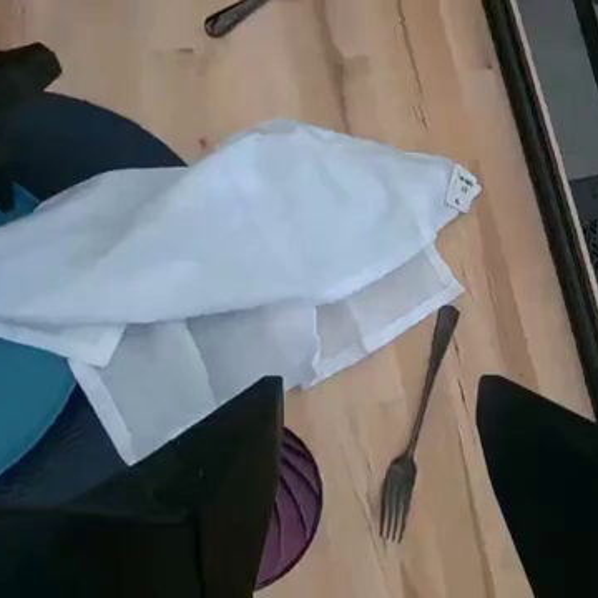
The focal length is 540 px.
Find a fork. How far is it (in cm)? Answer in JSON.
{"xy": [414, 436], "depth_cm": 46.2}
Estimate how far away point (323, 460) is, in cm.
44.3
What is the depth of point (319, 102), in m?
0.517
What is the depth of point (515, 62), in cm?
56.4
